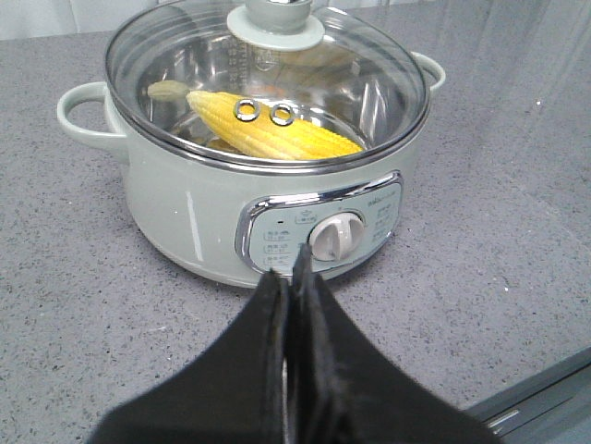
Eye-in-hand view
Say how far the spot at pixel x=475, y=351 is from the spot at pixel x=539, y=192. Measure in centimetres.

About 22.1 centimetres

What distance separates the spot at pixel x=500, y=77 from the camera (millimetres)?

About 660 millimetres

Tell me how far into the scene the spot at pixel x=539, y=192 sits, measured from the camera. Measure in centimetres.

About 47.7 centimetres

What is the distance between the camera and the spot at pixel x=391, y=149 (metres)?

About 0.287 metres

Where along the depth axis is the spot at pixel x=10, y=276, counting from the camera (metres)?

About 0.352 metres

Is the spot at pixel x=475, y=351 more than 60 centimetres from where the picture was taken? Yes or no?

No

